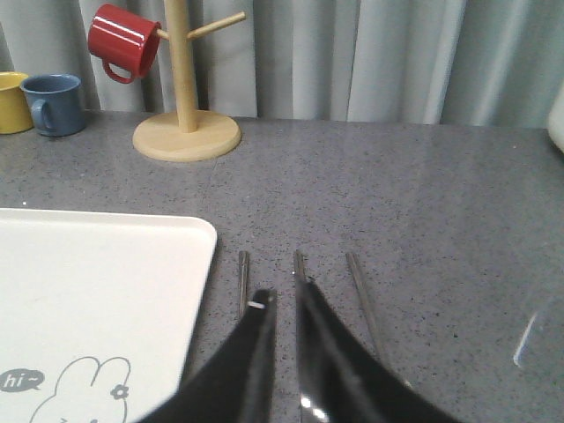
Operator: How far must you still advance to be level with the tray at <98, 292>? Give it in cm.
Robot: Roughly 22.0 cm.
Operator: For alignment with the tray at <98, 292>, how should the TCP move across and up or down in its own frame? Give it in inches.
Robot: The gripper should go 6.2 in to the left and 5.1 in down.
